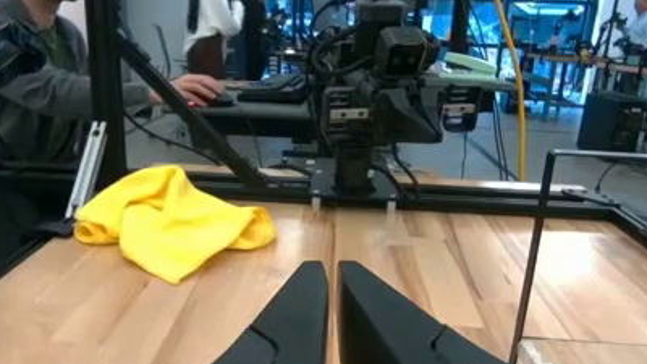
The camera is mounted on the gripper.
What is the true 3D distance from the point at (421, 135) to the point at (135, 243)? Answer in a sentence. The point at (421, 135) and the point at (135, 243) sit about 329 mm from each other.
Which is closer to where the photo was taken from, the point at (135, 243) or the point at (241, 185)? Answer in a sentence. Of the point at (135, 243) and the point at (241, 185), nearest the camera position is the point at (135, 243).
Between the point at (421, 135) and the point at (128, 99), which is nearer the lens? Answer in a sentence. Between the point at (128, 99) and the point at (421, 135), the one that comes first in depth is the point at (421, 135).
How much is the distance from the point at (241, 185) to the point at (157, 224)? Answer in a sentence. The distance from the point at (241, 185) to the point at (157, 224) is 205 mm.
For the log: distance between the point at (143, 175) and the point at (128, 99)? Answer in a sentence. As the crow flies, the point at (143, 175) to the point at (128, 99) is 169 mm.
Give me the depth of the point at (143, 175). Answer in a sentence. The distance between the lens and the point at (143, 175) is 679 mm.
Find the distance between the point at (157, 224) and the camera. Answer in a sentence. The point at (157, 224) has a depth from the camera of 606 mm.
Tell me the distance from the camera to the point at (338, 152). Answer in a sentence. Relative to the camera, the point at (338, 152) sits at a depth of 756 mm.
